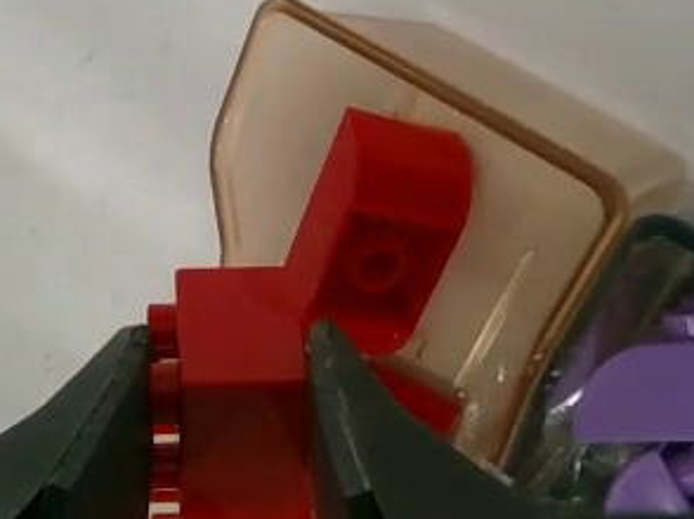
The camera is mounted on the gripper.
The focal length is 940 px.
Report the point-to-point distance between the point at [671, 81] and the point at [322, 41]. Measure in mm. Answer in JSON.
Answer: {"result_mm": 80}
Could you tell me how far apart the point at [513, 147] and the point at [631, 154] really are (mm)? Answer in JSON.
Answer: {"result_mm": 59}
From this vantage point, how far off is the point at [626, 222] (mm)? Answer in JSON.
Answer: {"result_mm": 151}
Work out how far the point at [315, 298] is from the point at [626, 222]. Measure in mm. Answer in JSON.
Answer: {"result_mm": 54}
